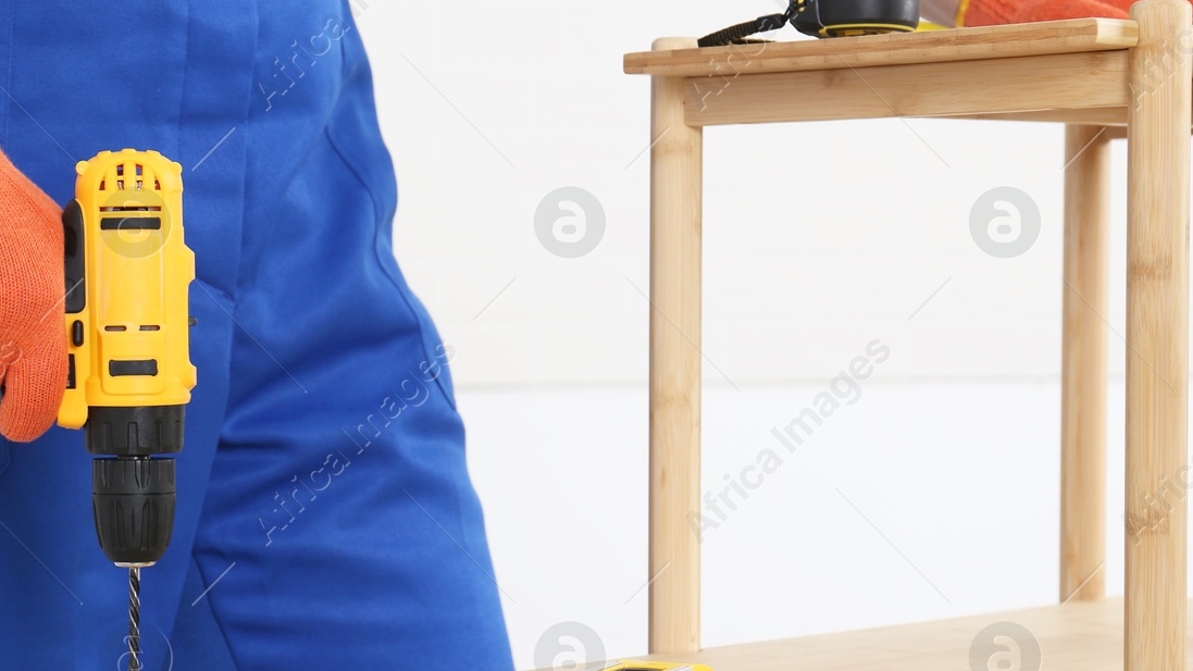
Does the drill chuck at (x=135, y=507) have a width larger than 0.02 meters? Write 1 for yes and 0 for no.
1

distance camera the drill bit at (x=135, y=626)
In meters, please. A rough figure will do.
around 1.3 meters

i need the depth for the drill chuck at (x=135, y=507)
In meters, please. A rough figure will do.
around 1.2 meters

